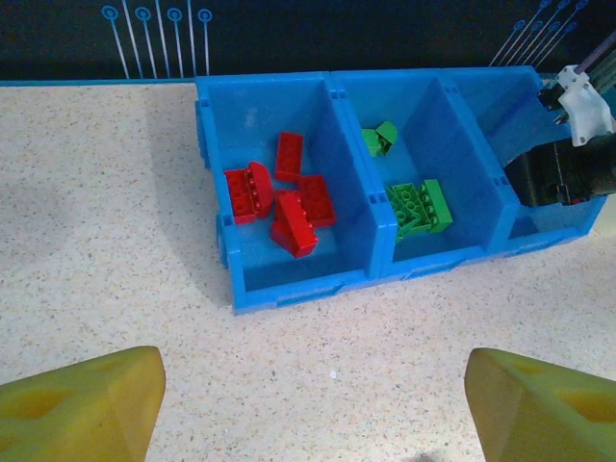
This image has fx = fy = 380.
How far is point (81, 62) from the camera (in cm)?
49.1
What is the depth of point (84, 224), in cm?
41.4
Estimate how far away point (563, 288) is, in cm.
50.5
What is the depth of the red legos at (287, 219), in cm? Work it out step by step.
Real size ≈ 7.1 cm
Endpoints: (276, 196), (304, 256)
Apparent size = √((304 − 276)² + (256 − 196)²) = 66 px
Distance = focal length × real size ÷ apparent size = 380 × 7.1 ÷ 66 = 40.9 cm
